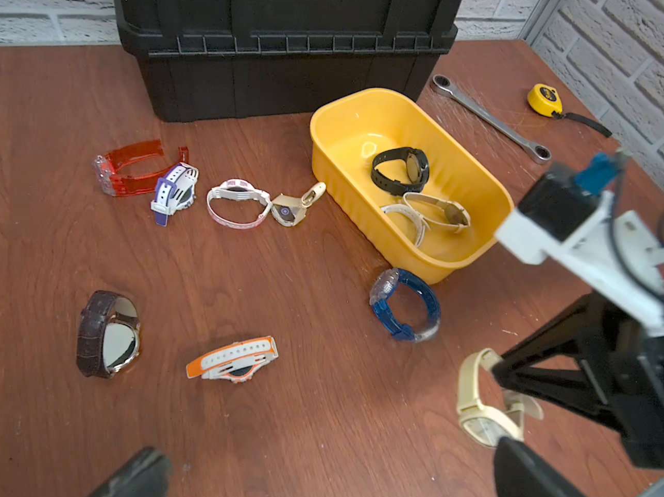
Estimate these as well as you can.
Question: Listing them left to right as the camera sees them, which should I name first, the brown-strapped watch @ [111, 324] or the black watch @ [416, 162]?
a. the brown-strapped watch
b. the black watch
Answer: a

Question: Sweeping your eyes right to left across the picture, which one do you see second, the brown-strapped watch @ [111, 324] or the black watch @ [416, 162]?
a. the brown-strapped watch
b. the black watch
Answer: a

